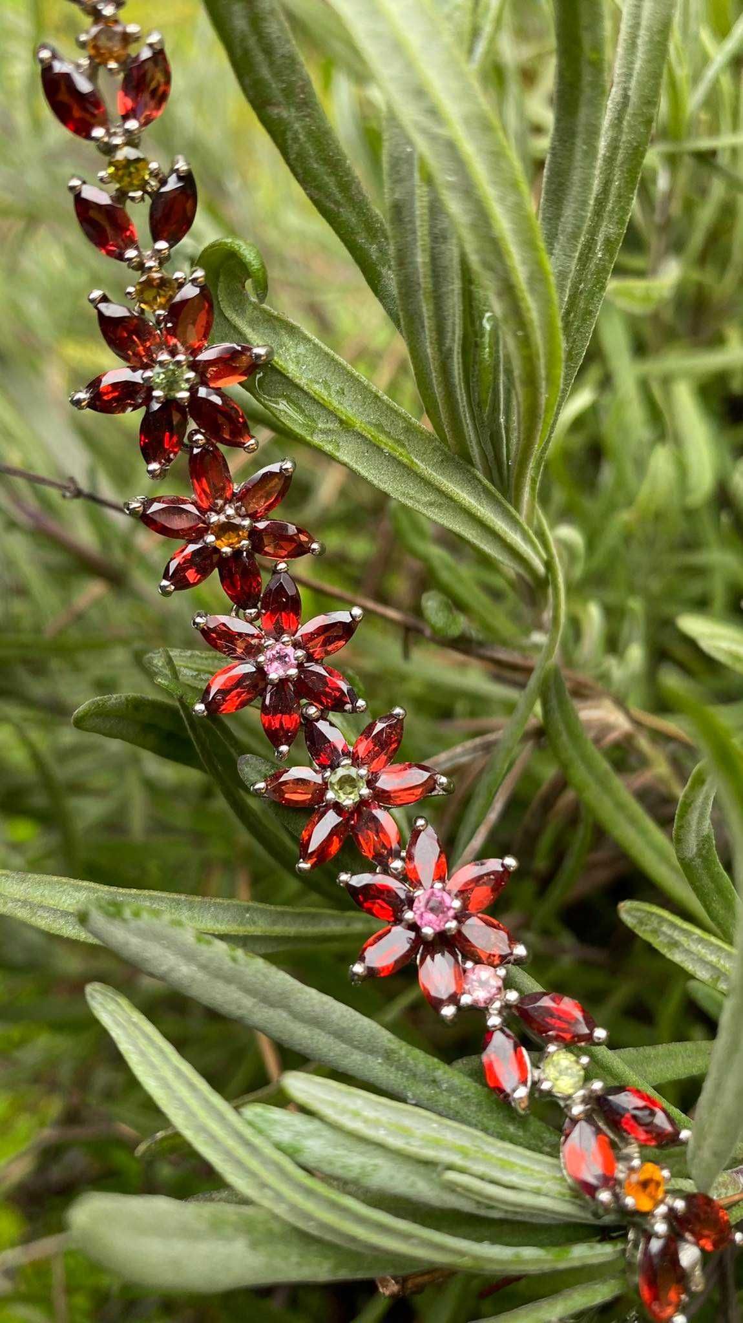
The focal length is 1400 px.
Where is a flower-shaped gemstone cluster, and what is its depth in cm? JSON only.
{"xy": [352, 787], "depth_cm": 10.3}
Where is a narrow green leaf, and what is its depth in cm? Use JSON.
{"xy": [286, 1175], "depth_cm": 8.2}
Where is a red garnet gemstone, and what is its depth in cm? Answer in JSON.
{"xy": [638, 1117], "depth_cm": 9.2}
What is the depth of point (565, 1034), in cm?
9.5
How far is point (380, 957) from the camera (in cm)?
9.8
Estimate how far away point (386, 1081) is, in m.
0.09
